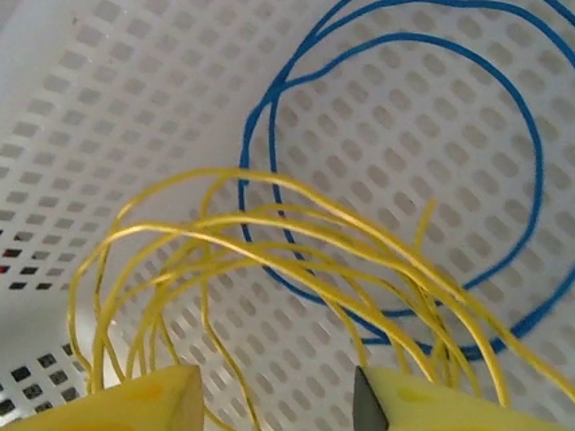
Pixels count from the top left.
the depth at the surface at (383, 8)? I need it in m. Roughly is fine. approx. 0.22m
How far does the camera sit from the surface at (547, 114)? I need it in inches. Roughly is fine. approx. 8in
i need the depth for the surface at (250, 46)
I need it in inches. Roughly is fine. approx. 9in
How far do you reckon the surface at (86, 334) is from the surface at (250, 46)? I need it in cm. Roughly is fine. approx. 18cm
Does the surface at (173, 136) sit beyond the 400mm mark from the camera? no
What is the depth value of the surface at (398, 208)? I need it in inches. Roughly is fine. approx. 9in
